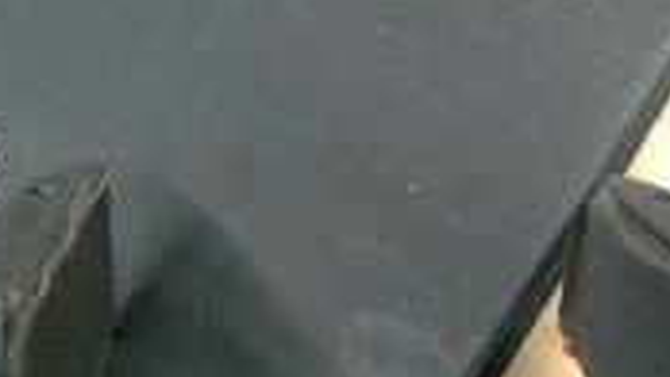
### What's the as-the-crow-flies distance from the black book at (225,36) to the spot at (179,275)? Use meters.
0.031m

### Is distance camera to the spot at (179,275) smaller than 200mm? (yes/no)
Yes

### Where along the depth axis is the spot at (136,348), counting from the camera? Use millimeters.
92mm

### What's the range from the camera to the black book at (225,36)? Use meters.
0.104m

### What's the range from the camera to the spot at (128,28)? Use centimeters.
10.7cm

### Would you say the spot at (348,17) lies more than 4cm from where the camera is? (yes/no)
Yes

